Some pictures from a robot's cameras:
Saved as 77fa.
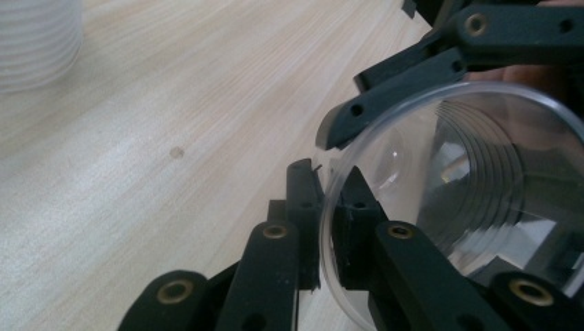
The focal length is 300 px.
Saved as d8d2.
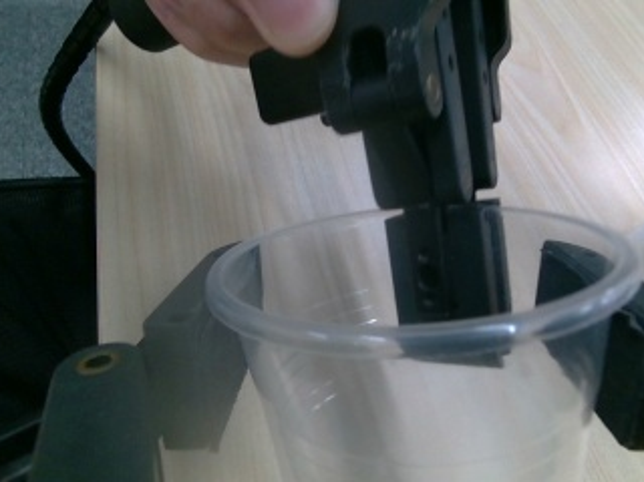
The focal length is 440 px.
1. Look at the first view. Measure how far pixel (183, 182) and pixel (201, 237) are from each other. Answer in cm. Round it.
Around 3 centimeters
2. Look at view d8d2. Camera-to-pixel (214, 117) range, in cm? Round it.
Around 22 centimeters
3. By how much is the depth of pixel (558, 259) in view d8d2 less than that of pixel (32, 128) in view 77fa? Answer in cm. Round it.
3 centimeters
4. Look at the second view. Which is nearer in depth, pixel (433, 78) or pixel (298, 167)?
Pixel (433, 78)
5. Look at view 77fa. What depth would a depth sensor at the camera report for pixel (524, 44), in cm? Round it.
Around 7 centimeters
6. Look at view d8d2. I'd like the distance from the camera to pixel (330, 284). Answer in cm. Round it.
Around 14 centimeters
